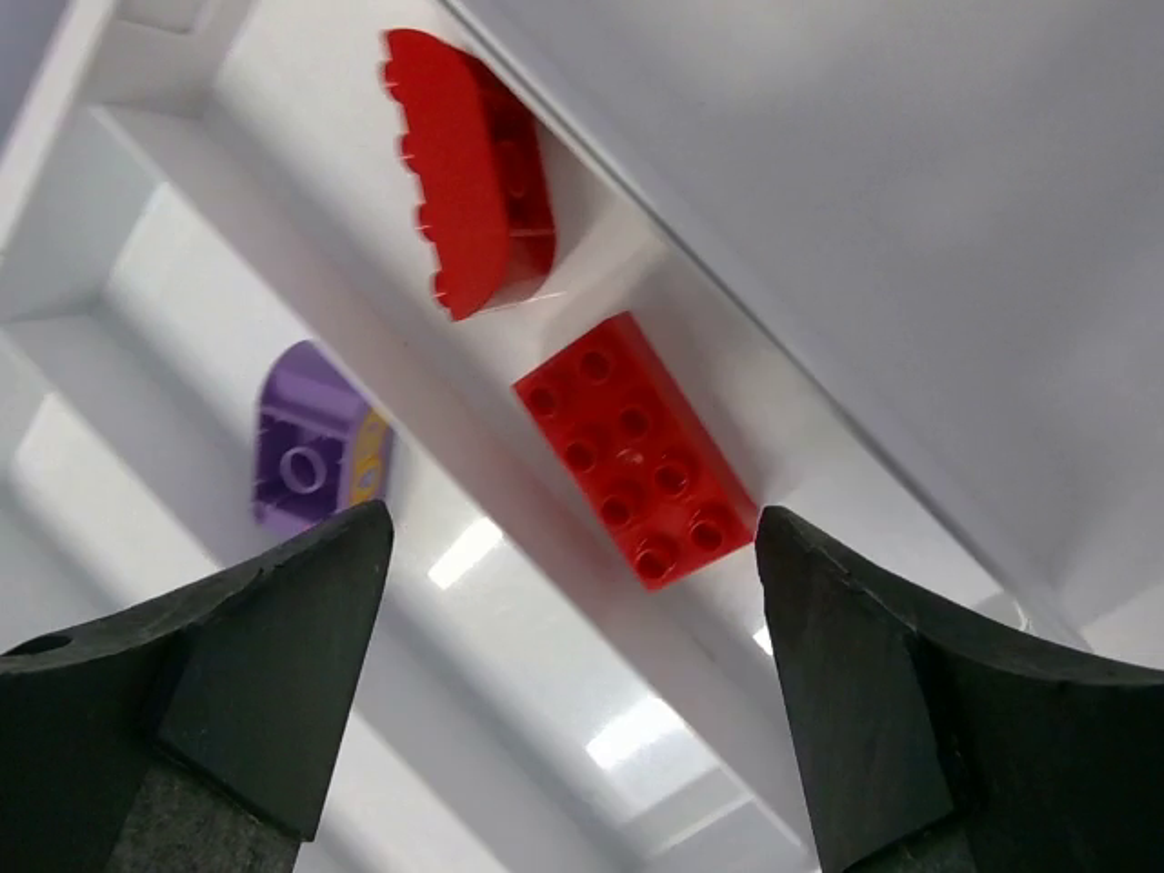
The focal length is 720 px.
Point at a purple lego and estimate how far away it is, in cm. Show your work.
Pixel: (321, 455)
Edge pixels: (259, 436), (390, 444)
Size in the image = sqrt((390 - 259)**2 + (444 - 436)**2) = 131 px
True size ~ 3.5 cm
Depth = focal length * true size / size in the image = 720 * 3.5 / 131 = 19.2 cm
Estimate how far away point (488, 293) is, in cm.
15.8
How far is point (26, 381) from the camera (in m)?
0.214
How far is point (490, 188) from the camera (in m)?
0.152
